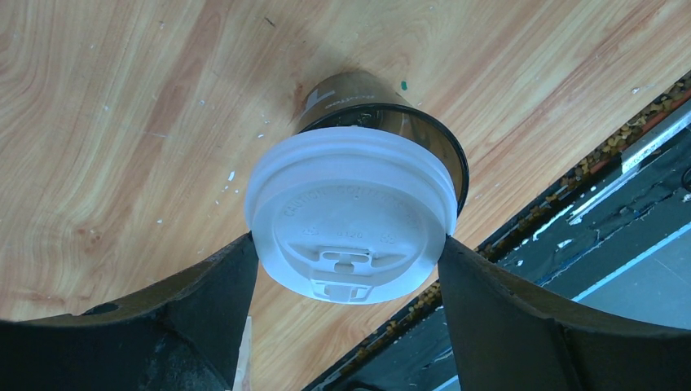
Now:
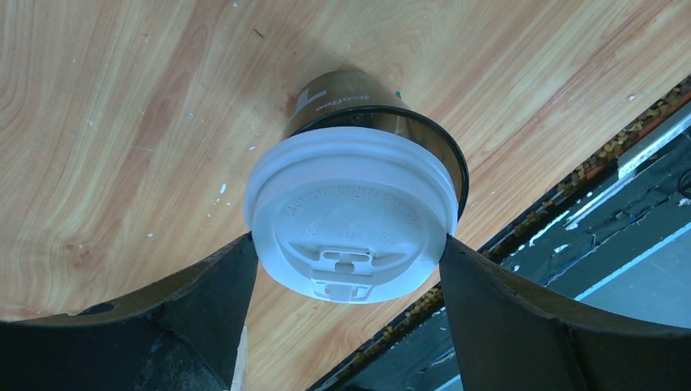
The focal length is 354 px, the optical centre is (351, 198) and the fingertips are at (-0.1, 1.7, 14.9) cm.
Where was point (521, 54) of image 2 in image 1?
[525, 46]
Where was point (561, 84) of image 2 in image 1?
[565, 76]
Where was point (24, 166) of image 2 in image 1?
[40, 150]
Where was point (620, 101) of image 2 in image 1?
[623, 94]
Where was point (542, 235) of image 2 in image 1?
[546, 229]
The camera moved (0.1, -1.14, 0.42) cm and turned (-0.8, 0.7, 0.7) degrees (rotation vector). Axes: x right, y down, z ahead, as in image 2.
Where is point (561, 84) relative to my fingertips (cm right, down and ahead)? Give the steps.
Match in image 1: (565, 76)
Lens distortion: small
Corrected for the turn = (565, 76) rotated by (0.8, -0.7, -0.7) degrees = (559, 69)
Parallax in y = 69 - 84 = -15 px
Pixels from centre = 69 - 198 = -129 px
Depth = (focal length × move down - pixels from centre × move ahead) / parallax = (354 × (-1.14) - (-129) × 0.42) / (-15) = (-403.56 - (-54.18)) / (-15) = -349.38 / (-15) = 23.3 cm
Right of the camera ≈ 14.0 cm
Down from the camera ≈ -7.6 cm
From the fingertips = (right, down, depth) - fingertips = (14.0, -7.6, 23.3) - (-0.1, 1.7, 14.9) = (14.1, -9.3, 8.4) cm
Would closing now pinch that exact spot? no
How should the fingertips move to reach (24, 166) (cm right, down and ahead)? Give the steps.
Match in image 1: (40, 150)
Lens distortion: small
Corrected for the turn = (40, 150) rotated by (0.8, -0.7, -0.7) degrees = (31, 148)
Parallax in y = 148 - 166 = -18 px
Pixels from centre = 148 - 198 = -50 px
Depth = (focal length × move down - pixels from centre × move ahead) / parallax = (354 × (-1.14) - (-50) × 0.42) / (-18) = (-403.56 - (-21)) / (-18) = -382.56 / (-18) = 21.3 cm
Right of the camera ≈ -20.0 cm
Down from the camera ≈ -2.0 cm
From the fingertips = (right, down, depth) - fingertips = (-20.0, -2.0, 21.3) - (-0.1, 1.7, 14.9) = (-19.9, -3.7, 6.4) cm
Would closing now pinch that exact spot? no
